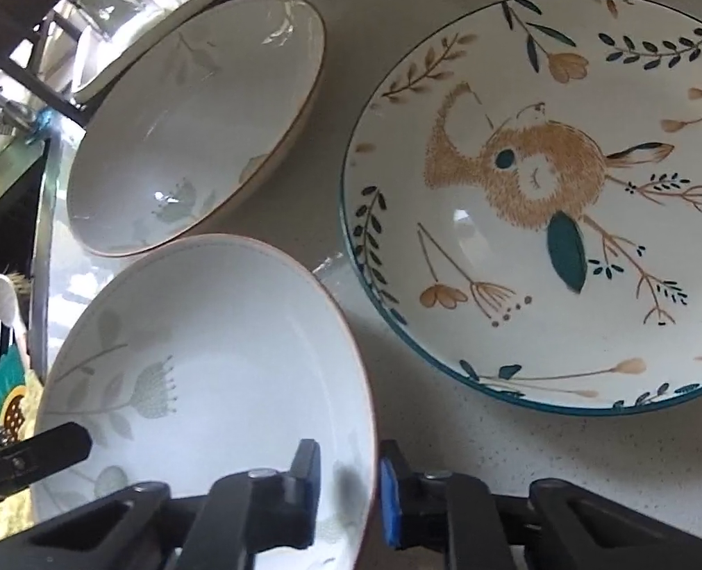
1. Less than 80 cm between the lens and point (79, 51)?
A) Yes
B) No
A
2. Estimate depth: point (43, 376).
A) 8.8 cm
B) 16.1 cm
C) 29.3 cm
C
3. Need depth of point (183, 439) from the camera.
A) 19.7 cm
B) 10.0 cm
A
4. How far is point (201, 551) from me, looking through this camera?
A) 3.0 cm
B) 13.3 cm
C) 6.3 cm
C
